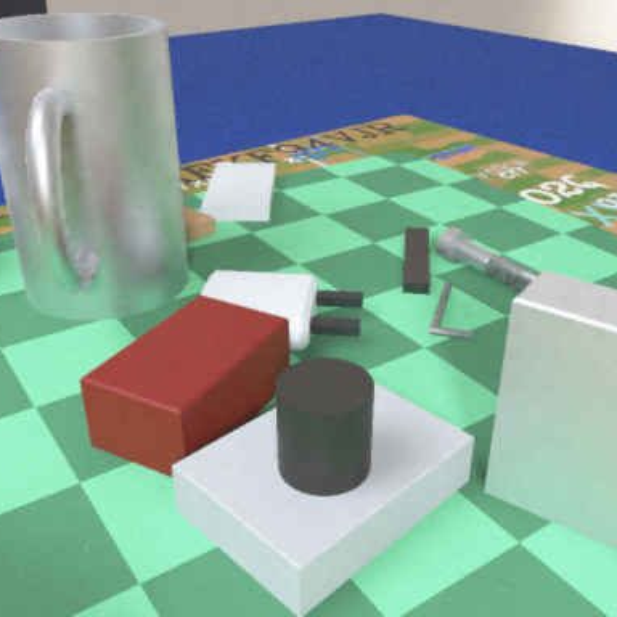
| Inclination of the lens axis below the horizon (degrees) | 29 |
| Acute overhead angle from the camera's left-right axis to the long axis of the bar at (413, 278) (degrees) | 83 |
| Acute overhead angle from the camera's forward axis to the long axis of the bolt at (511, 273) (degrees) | 34 |
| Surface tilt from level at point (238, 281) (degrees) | 0 |
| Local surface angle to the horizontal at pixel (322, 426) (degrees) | 90 |
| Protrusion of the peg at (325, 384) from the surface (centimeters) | 2.6 |
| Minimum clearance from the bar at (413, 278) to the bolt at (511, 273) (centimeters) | 0.3 |
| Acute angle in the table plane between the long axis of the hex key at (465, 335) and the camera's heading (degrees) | 17 |
